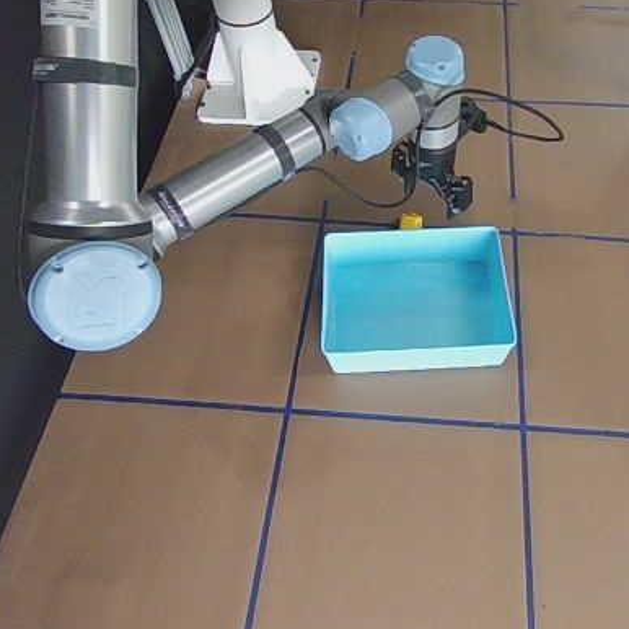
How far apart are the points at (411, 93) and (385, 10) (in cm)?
102.1
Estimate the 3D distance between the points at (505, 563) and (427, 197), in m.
0.705
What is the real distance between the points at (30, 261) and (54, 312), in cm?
60.7
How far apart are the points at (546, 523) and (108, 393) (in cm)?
75.8
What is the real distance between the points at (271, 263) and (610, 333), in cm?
66.1
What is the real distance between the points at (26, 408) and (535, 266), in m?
0.992
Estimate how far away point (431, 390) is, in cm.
104.3
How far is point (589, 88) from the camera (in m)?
1.496
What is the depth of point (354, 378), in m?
1.058
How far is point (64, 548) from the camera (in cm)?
90.6
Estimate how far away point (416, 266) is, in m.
1.186
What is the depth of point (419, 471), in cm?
96.6
